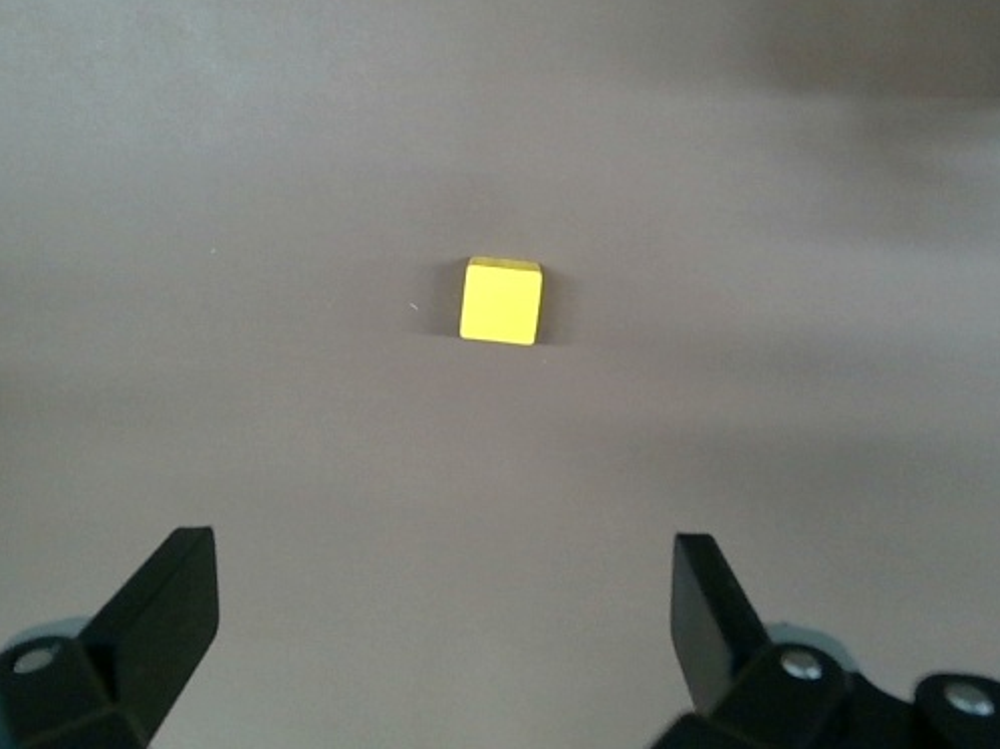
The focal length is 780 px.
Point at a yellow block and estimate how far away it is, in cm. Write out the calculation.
Position in the image: (505, 288)
Endpoints: (497, 340), (506, 260)
Size in the image = sqrt((506 - 497)^2 + (340 - 260)^2) = 81 px
Actual size: about 5.3 cm
Distance from the camera = focal length * actual size / size in the image = 780 * 5.3 / 81 = 51.0 cm
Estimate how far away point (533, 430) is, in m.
0.574
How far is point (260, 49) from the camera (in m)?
0.537
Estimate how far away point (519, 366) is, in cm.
56.7
